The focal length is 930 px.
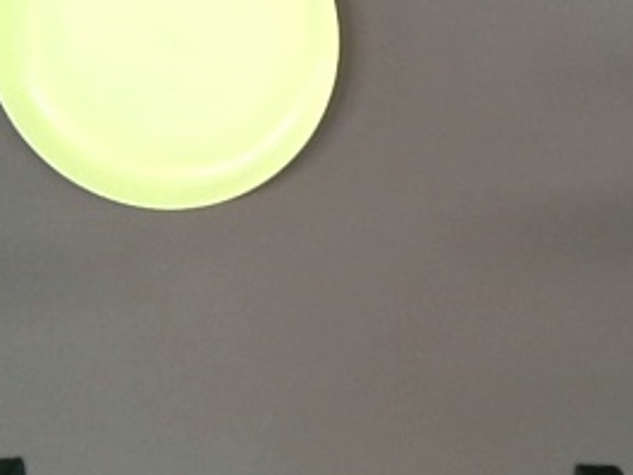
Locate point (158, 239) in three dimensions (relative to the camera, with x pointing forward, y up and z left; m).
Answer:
(0.534, 0.000, 0.089)

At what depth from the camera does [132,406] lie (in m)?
0.573

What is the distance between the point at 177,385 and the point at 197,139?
15.5 centimetres

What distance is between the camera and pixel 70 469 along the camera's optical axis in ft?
1.938

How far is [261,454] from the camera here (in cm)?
58.1

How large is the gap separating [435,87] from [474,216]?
7.8cm

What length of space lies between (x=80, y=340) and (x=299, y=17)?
0.232 m

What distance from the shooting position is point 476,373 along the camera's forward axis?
0.555 m

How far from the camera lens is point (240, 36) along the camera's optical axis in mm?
484

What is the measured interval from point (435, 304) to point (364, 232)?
6.1 cm

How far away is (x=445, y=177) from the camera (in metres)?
0.513

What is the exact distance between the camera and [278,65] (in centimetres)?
48.8

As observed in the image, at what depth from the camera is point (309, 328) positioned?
1.802 feet

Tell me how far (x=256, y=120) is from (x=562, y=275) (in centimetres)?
19.6

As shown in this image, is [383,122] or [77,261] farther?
[77,261]

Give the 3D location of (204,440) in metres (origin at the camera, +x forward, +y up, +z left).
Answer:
(0.579, -0.122, 0.067)

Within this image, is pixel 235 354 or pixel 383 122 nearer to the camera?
pixel 383 122

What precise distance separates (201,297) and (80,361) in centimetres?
8.5

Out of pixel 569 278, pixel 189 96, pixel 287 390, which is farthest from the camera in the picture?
pixel 287 390

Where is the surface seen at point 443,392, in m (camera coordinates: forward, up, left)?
(0.560, -0.092, -0.076)

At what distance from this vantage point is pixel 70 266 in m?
0.542

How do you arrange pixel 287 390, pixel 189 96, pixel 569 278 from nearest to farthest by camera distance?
pixel 189 96
pixel 569 278
pixel 287 390
